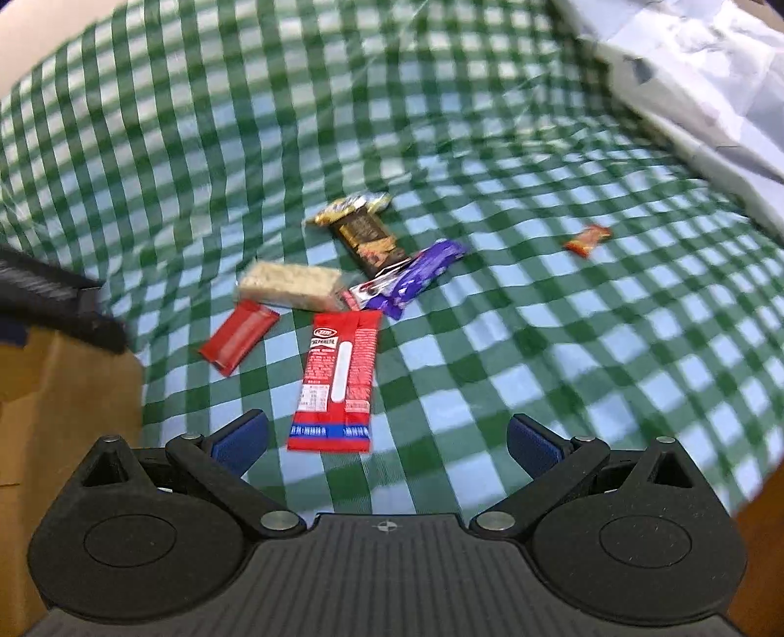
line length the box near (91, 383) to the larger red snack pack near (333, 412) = 212 mm
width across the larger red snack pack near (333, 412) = 55 mm
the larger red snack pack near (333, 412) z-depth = 266 mm
